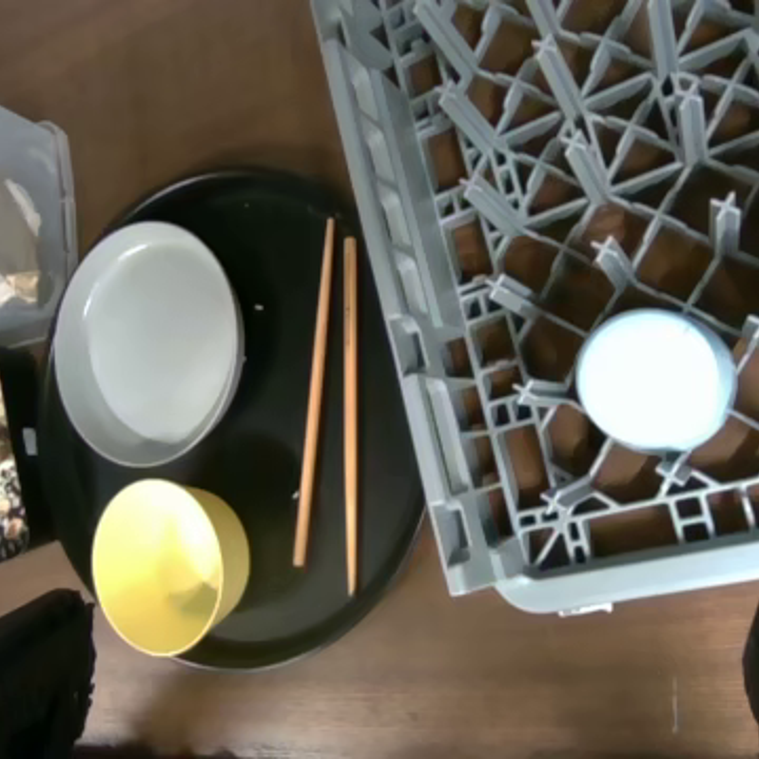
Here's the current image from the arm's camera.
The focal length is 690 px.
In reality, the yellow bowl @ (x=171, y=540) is 12.0 cm wide.
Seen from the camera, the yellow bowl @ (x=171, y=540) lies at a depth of 51.0 cm.
